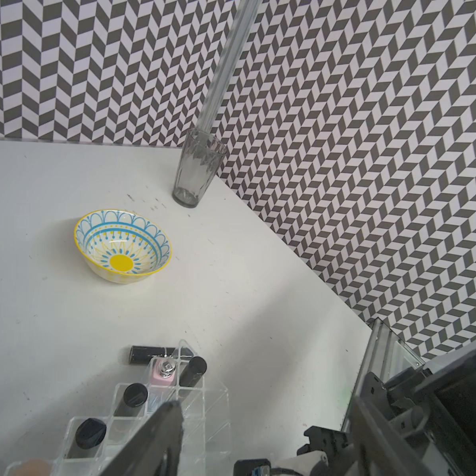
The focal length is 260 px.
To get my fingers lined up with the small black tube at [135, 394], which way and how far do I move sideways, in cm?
left 10.5 cm
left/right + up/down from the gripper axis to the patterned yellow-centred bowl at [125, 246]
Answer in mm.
left 203 mm / down 88 mm
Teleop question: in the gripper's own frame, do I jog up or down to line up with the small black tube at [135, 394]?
down
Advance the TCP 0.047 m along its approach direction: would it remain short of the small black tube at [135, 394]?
yes
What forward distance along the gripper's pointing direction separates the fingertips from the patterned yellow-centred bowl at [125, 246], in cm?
about 31.3 cm
